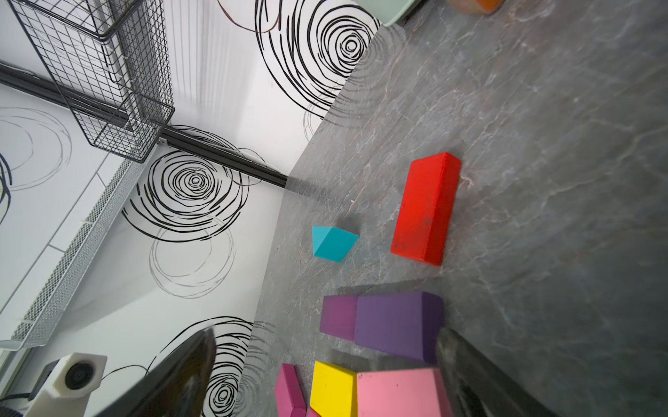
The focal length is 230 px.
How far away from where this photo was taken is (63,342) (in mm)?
455

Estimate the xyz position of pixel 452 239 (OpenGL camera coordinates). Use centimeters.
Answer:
(6.9, -1.7, -12.9)

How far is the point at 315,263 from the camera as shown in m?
0.302

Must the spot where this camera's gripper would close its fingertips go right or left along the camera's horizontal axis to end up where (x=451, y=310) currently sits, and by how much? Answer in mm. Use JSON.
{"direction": "right", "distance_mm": 62}

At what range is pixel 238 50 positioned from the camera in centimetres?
47.1

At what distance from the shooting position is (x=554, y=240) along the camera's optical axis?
89mm

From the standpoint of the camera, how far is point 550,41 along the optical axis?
0.369ft

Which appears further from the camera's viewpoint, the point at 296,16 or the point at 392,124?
the point at 296,16

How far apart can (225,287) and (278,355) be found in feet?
1.125

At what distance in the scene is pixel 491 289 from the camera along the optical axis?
104 mm

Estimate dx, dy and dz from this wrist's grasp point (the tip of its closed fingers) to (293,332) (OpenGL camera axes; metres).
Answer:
(-0.044, -0.099, -0.206)

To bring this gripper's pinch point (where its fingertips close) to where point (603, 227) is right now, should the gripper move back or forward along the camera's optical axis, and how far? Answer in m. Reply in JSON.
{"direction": "back", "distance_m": 0.017}

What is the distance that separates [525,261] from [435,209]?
0.146 ft

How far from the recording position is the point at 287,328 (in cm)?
32.5

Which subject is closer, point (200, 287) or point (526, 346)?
point (526, 346)

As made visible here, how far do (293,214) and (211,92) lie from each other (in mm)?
351

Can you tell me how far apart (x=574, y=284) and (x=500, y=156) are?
62 mm

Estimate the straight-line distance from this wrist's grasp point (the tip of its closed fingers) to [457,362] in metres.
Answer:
0.047

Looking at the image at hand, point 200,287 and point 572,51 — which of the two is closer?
point 572,51

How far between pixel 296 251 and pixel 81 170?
578mm

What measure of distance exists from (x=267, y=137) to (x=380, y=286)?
57.1 cm

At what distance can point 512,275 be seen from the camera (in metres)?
0.098

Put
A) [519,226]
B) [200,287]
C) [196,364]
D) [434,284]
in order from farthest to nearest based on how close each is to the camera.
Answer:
[200,287], [434,284], [519,226], [196,364]

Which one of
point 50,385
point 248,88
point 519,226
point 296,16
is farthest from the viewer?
point 248,88

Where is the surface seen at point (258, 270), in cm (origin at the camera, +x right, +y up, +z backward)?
(-19.2, -16.3, -65.4)

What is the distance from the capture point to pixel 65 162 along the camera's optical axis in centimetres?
55.2

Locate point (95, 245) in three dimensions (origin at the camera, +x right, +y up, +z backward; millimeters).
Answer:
(-489, -74, -494)
